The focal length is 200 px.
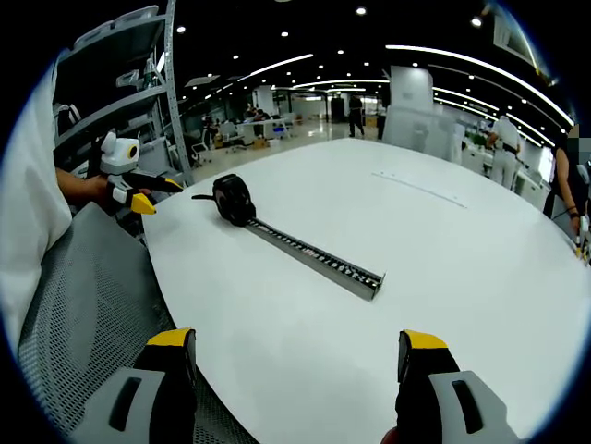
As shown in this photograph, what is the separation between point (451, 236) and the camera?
259 mm

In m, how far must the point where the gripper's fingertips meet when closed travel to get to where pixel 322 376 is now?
0.063

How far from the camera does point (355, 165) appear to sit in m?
0.571

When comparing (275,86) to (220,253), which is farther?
(275,86)

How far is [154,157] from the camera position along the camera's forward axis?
0.993 metres

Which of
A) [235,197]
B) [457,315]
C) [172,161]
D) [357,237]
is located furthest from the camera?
[172,161]

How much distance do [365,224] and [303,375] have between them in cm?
24.0

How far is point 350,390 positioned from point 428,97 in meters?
4.862

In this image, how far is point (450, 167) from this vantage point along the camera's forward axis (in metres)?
0.551

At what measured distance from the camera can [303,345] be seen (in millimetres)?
162

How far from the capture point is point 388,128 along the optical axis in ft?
3.209

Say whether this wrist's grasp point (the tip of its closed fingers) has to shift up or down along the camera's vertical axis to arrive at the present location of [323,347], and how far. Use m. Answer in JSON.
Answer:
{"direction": "down", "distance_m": 0.042}

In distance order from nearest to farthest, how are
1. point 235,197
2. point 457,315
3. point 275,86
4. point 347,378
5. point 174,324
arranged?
point 347,378, point 457,315, point 174,324, point 235,197, point 275,86

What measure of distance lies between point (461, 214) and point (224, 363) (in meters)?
0.472

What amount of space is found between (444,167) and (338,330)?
2.326ft

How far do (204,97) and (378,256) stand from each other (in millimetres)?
6640

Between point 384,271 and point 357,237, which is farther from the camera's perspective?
point 357,237

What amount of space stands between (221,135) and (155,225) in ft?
16.984

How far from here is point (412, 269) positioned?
21.9 cm

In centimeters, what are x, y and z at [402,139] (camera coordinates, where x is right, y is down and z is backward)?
(61.4, -56.6, -94.8)

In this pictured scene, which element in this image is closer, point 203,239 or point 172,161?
point 203,239

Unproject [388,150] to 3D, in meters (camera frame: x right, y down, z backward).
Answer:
(0.392, -0.369, -0.738)

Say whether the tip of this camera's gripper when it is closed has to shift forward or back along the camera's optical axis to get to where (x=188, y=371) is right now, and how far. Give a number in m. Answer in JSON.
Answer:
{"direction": "back", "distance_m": 0.061}

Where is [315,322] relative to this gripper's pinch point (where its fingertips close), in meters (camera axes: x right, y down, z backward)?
(0.012, 0.025, -0.055)

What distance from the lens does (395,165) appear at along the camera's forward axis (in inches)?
21.87

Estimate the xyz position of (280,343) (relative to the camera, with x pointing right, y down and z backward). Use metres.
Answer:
(-0.018, 0.103, -0.164)

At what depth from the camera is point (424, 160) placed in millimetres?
607
